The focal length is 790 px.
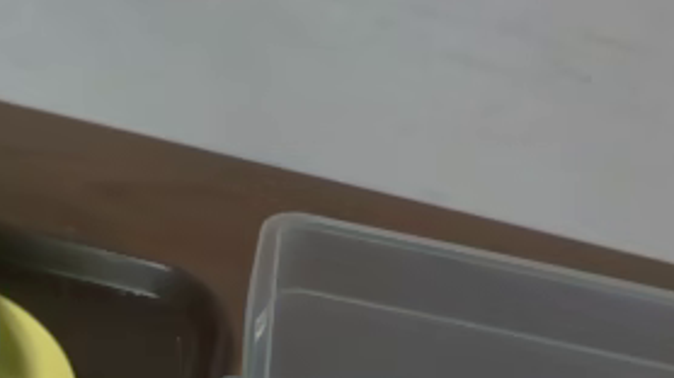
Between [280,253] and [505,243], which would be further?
[505,243]

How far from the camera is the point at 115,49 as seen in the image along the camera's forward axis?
582 mm

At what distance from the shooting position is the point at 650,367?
1.170 ft

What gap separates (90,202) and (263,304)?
27.1 cm

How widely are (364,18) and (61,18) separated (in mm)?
221

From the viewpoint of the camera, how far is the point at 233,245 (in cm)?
49.1

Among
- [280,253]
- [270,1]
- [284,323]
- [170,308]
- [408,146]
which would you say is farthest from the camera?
[408,146]

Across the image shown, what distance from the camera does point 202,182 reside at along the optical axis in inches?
22.01

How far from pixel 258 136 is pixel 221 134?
28mm

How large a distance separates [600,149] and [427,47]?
15.0 centimetres

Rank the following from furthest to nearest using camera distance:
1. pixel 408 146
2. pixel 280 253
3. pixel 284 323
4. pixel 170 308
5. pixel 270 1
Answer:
pixel 408 146, pixel 270 1, pixel 170 308, pixel 284 323, pixel 280 253

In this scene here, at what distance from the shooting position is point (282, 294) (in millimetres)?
314

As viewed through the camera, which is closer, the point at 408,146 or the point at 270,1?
the point at 270,1

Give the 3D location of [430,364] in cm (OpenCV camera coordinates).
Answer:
(4.1, 8.0, 35.7)

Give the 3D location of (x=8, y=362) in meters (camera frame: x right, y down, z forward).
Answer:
(-0.140, 0.074, 0.316)

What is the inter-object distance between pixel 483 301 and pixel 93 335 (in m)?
0.183

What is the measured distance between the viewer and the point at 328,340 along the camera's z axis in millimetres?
347

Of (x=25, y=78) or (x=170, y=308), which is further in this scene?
(x=25, y=78)

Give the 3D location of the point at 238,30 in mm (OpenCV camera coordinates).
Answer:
(-73, -114, 577)

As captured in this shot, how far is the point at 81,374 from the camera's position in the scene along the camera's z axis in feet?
1.120

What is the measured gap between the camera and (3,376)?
310mm

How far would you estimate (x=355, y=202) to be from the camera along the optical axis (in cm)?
59.6

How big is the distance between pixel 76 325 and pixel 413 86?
0.320 metres
